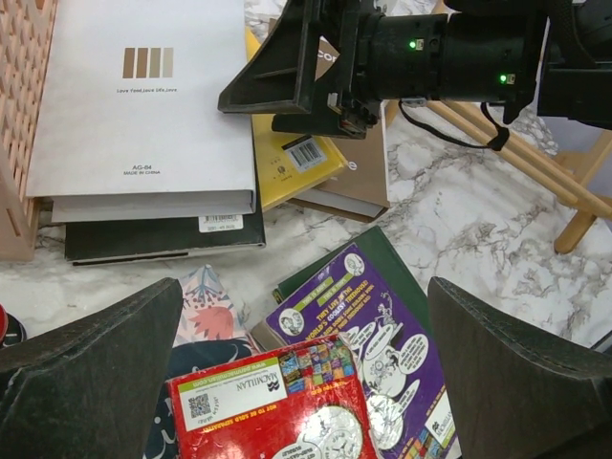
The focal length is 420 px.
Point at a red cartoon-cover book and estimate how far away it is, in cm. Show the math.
Location: (270, 406)
Endpoints: (178, 436), (363, 394)
Apparent size = sqrt((363 - 178)^2 + (436 - 394)^2) = 190 px
True size: about 12.7 cm
Distance = focal length * true size / apparent size = 420 * 12.7 / 190 = 28.1 cm
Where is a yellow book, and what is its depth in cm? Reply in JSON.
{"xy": [300, 160], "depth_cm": 39.1}
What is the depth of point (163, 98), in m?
0.321
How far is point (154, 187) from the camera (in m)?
0.292
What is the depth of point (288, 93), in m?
0.281
